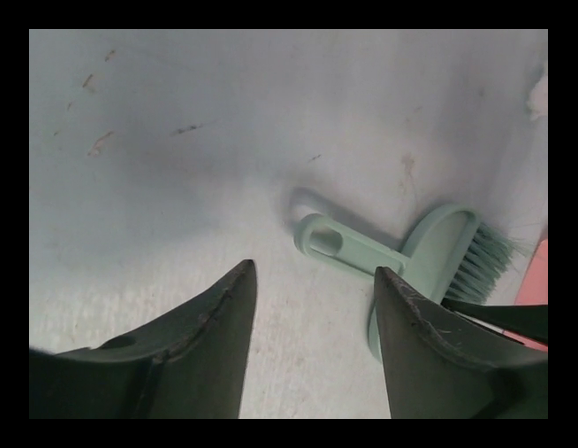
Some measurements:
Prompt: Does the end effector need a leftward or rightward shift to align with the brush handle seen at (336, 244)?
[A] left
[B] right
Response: [B] right

